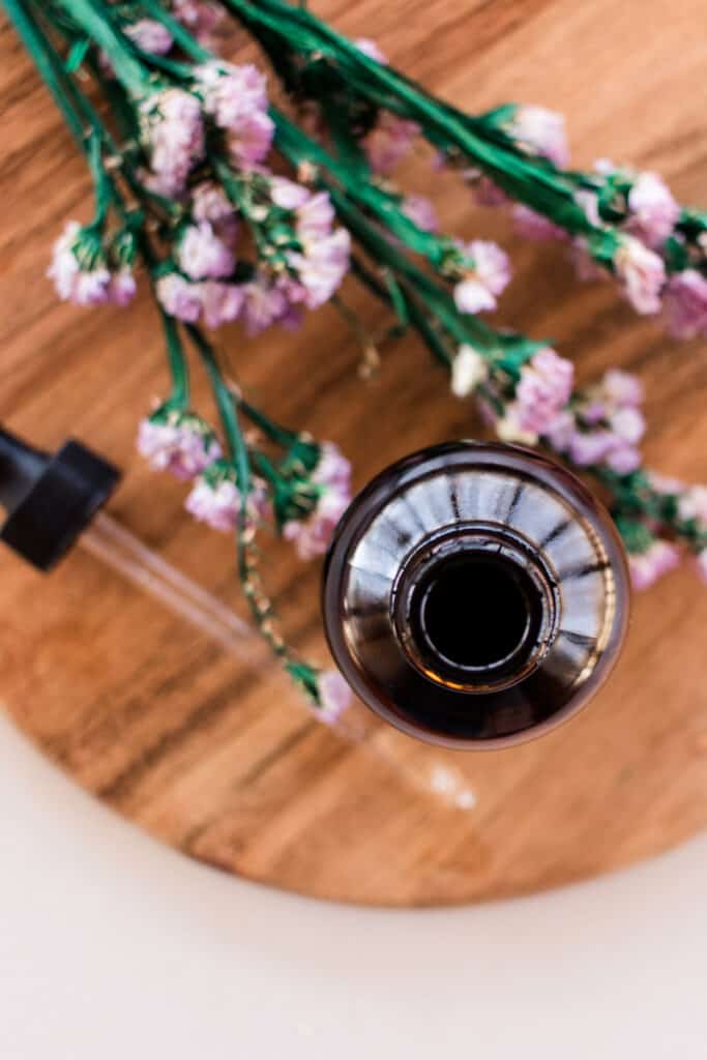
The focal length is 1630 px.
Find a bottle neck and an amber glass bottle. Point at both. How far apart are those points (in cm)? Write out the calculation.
Bottle neck: at (475, 609), depth: about 23.3 cm
Amber glass bottle: at (476, 594), depth: about 23.3 cm
Offset across the image: about 0.2 cm
Depth offset = 23.3 - 23.3 = 0.0 cm
Total distance = sqrt(offset across the image^2 + depth offset^2) = sqrt(0.2^2 + 0.0^2) = 0.2 cm
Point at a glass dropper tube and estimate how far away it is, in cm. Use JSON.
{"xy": [259, 657], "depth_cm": 30.8}
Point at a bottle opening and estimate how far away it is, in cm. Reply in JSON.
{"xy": [475, 611], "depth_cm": 23.3}
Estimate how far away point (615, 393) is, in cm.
29.5
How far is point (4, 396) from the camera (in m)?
0.300
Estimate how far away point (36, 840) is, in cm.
34.2
